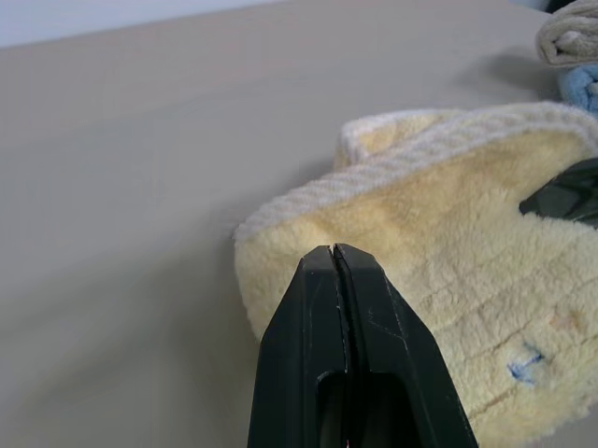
<question>Compare the spot at [372, 208] with the spot at [353, 269]: which one is closer to the camera?</question>
<answer>the spot at [353, 269]</answer>
<question>I'd like the distance from the camera to the spot at [549, 311]. [millimeters]</question>
<answer>122 millimeters</answer>
<question>Quick check: how far is the spot at [372, 208] from the spot at [496, 320]? [millimeters]</question>
<answer>56 millimeters</answer>
